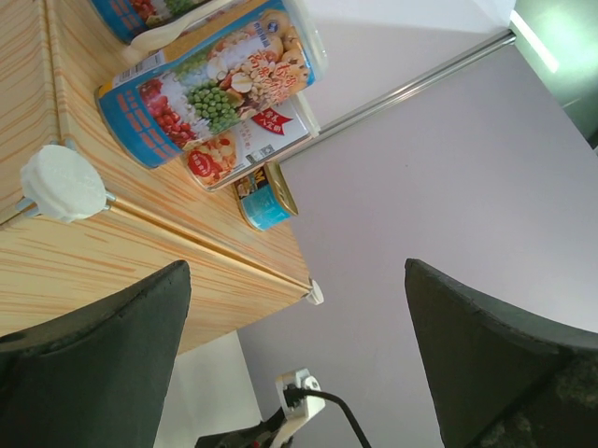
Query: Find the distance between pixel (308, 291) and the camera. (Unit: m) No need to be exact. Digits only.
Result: 0.51
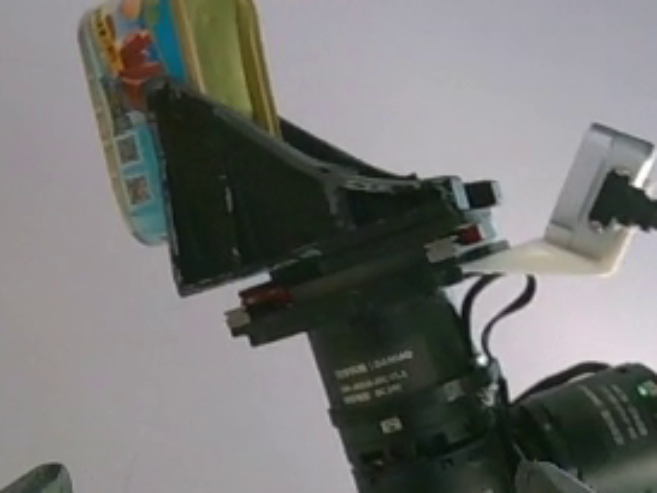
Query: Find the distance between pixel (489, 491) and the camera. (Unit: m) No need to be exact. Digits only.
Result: 0.33
